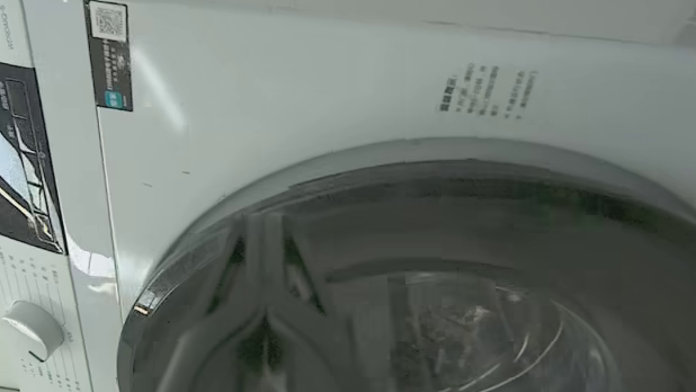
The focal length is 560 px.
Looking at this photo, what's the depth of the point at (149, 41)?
313 mm.

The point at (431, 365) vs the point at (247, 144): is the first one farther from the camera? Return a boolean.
True

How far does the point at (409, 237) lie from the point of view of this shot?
340 mm.

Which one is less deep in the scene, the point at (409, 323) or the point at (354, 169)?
The point at (354, 169).

